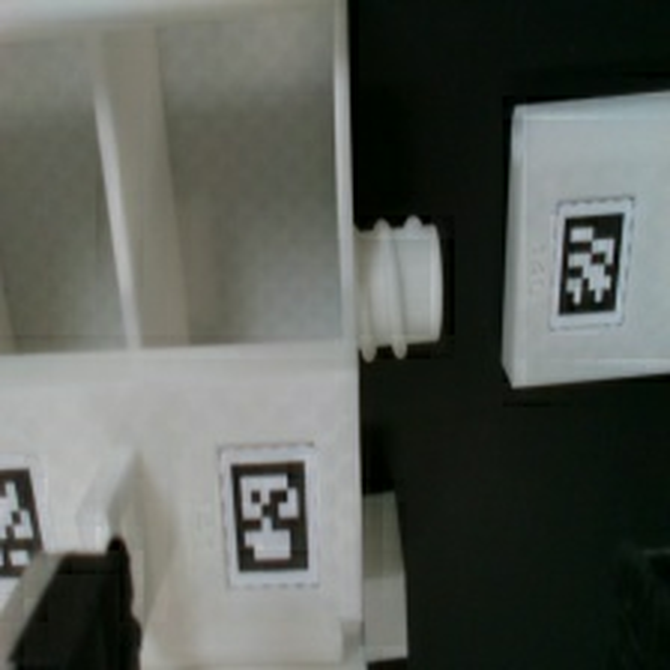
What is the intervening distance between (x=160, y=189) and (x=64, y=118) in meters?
0.039

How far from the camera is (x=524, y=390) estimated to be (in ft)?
0.603

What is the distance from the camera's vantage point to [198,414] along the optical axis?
124mm

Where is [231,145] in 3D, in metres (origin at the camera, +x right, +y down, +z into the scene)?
(-0.037, -0.036, 0.163)

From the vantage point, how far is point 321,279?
0.567 ft

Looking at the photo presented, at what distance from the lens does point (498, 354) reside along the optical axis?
18.0 centimetres

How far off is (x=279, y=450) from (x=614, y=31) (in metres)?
0.133

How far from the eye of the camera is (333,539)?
131 mm

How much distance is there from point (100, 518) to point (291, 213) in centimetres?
8.6

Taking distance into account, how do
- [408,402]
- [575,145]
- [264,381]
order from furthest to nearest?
[408,402] → [575,145] → [264,381]

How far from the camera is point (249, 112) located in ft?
0.526

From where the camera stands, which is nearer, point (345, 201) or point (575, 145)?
point (345, 201)

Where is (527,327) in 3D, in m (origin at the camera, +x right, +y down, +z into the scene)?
(0.066, 0.000, 0.165)

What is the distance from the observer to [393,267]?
135 mm

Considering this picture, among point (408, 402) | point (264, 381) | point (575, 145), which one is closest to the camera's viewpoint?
point (264, 381)

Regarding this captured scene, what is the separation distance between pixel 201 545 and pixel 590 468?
0.497ft

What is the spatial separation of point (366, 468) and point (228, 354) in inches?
3.16

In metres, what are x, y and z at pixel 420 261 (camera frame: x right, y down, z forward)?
(0.023, -0.011, 0.136)

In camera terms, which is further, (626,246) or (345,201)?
(626,246)

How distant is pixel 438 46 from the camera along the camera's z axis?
157 millimetres

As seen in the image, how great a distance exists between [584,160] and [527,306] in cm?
3.2

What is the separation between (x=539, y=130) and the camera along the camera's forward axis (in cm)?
15.3

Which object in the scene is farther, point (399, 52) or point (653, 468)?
point (653, 468)
